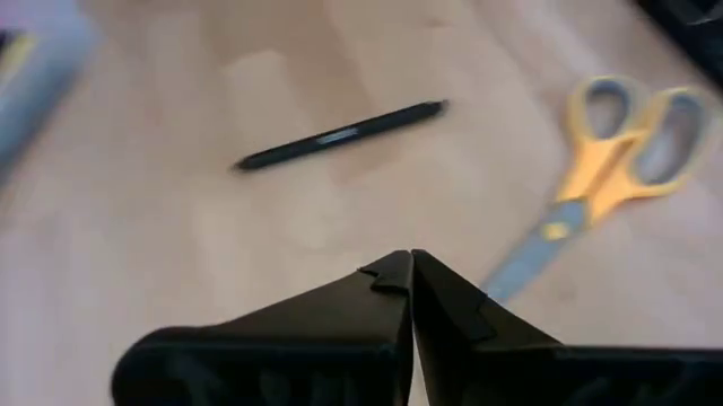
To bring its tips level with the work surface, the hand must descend 0.10 meters.
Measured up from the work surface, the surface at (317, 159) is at 0.00 meters.
